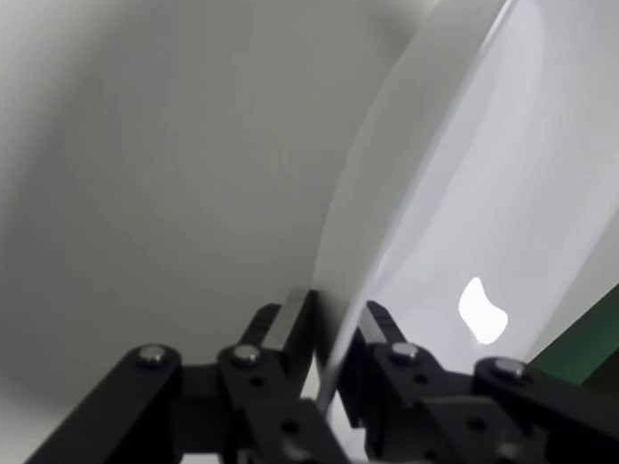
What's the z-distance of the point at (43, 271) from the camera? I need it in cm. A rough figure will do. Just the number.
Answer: 21
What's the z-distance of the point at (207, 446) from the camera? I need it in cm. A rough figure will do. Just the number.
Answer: 13
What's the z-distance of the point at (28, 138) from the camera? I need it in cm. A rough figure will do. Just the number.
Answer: 18
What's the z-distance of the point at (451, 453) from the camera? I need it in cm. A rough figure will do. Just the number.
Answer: 9
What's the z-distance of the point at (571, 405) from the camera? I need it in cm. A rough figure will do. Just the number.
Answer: 12
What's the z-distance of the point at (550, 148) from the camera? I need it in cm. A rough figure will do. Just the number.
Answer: 24
